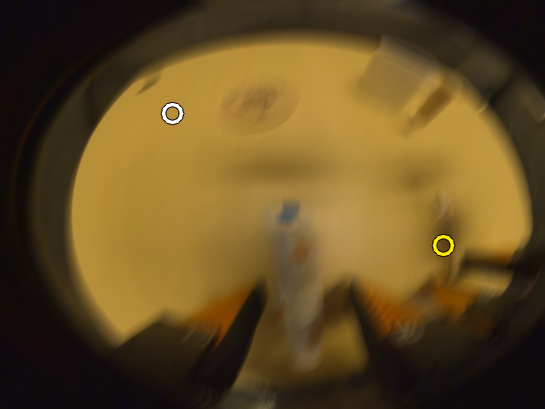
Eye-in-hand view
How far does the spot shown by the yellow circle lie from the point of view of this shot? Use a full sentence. By my estimate, the spot shown by the yellow circle is 13 cm from the camera.
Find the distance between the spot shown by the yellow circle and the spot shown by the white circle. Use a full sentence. A string stretched from the spot shown by the yellow circle to the spot shown by the white circle would measure 40 cm.
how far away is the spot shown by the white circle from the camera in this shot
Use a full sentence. In camera coordinates, the spot shown by the white circle has a depth of 21 cm.
